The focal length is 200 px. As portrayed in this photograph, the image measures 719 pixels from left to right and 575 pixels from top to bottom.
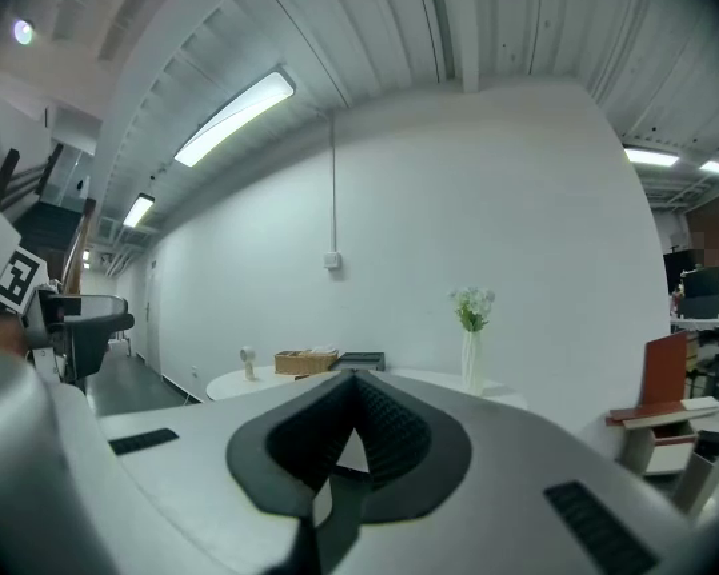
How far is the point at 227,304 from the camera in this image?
1.56m

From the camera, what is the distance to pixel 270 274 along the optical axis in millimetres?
1381

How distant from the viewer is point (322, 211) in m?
1.26

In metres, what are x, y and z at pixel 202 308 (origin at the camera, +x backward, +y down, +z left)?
(-1.748, 0.235, 1.608)

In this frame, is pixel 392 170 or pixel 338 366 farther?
pixel 392 170

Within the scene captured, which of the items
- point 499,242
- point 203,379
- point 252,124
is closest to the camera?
point 499,242

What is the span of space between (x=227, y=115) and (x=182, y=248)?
2.04 metres

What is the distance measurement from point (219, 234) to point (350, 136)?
1.54 metres

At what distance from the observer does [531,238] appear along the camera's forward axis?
793 millimetres

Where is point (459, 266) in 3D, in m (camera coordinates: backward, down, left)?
(-0.921, -0.101, -0.486)

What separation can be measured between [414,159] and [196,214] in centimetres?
261.2

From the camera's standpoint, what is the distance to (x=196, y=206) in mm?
2087

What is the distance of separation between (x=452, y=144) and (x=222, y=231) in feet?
6.82

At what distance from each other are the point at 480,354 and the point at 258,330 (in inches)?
54.96

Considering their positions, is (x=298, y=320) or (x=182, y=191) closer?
(x=298, y=320)

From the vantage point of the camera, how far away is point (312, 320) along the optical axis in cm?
120.2

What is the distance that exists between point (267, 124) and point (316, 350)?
1.91m

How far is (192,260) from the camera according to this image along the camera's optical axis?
1.94 m

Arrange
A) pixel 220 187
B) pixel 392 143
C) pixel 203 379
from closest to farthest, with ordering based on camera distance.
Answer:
1. pixel 392 143
2. pixel 203 379
3. pixel 220 187

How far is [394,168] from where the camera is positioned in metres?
1.09

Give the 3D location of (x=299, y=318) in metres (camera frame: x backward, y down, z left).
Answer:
(-1.244, 0.197, 0.380)

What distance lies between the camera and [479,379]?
56.9 centimetres
